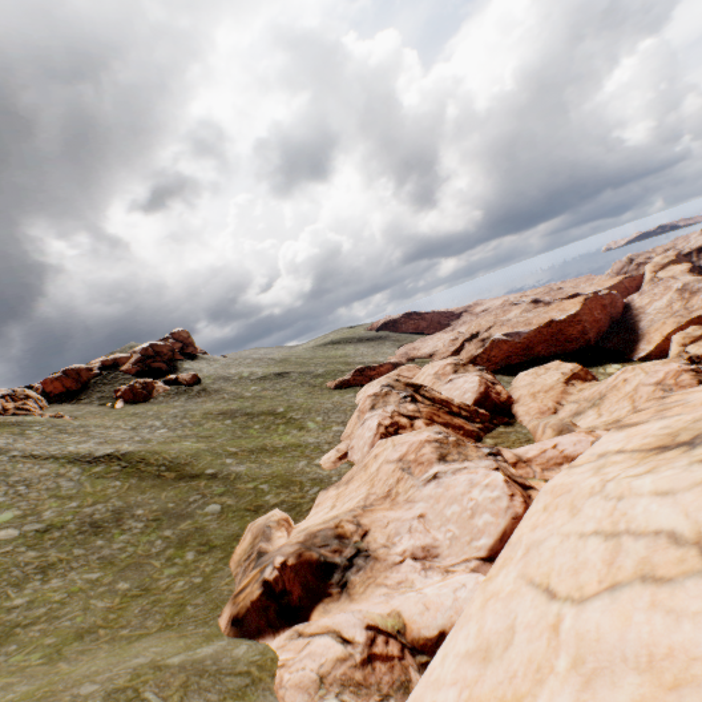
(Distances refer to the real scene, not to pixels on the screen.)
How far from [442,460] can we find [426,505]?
3831mm

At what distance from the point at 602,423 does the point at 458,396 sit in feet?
53.5

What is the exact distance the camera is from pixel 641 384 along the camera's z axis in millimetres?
41506

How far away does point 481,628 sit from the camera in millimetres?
4063

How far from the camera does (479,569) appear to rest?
19497 millimetres

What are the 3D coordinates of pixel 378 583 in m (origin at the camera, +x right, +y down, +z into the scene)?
(1.32, 11.37, 20.42)

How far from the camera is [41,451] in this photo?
41107mm

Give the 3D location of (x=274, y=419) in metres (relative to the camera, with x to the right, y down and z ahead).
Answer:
(-10.01, 9.11, 55.30)

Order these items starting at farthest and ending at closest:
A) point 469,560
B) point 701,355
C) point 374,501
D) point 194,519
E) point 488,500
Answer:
point 701,355
point 194,519
point 374,501
point 488,500
point 469,560

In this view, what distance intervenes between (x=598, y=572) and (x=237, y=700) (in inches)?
637

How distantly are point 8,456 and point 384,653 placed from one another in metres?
41.0

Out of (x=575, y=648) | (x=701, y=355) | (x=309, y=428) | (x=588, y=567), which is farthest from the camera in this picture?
(x=701, y=355)

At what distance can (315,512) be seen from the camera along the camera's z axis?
30522 mm

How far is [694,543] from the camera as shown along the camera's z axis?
3006 mm

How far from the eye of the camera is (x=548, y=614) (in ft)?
11.6

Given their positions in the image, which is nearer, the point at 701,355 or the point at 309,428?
the point at 309,428

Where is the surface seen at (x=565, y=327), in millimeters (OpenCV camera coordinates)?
(36912, -3780, 73584)

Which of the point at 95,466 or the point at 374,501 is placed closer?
the point at 374,501

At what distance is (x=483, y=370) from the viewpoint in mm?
56872

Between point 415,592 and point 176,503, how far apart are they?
71.8 feet

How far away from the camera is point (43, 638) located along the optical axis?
1894 centimetres

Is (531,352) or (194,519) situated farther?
(531,352)

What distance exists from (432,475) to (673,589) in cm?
2426
